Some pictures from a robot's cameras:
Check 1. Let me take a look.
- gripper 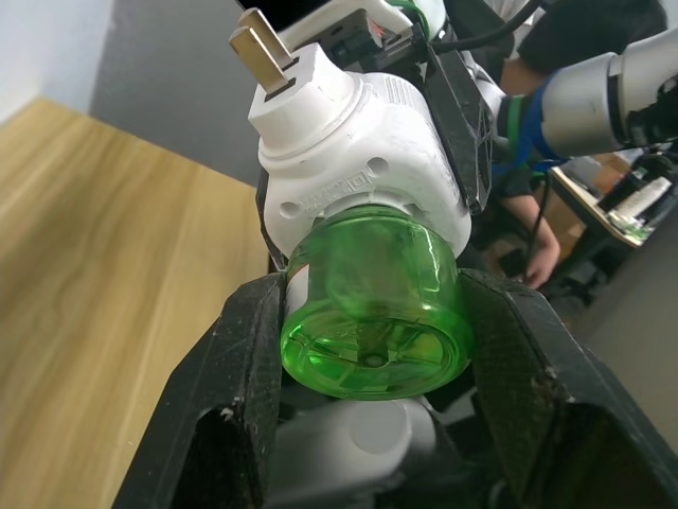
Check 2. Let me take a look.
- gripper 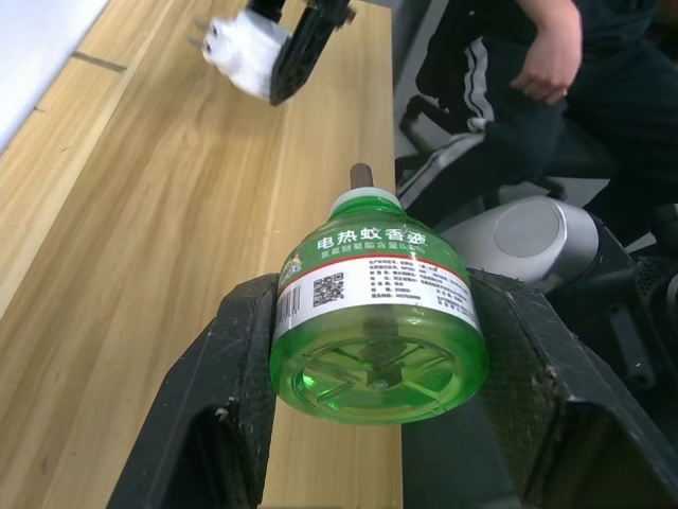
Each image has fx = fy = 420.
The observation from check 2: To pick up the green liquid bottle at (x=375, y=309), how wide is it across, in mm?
Something like 45 mm.
